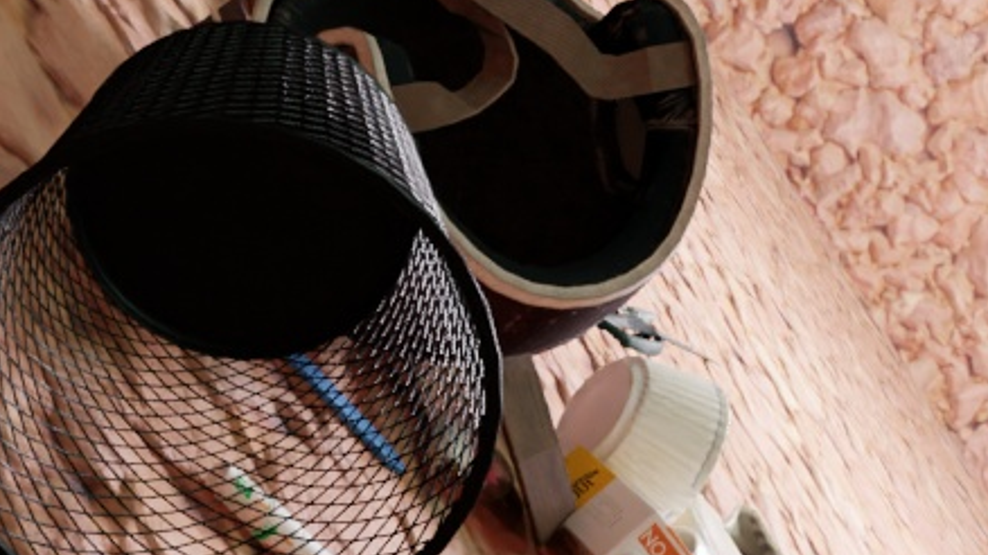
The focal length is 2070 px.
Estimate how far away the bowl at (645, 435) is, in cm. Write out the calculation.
Edges: (560, 432), (727, 432)
Physical size ≈ 10.2 cm
Size in pixels = 727 − 560 = 167 px
Distance from the camera = focal length × physical size / size in pixels = 2070 × 10.2 / 167 = 126.4 cm
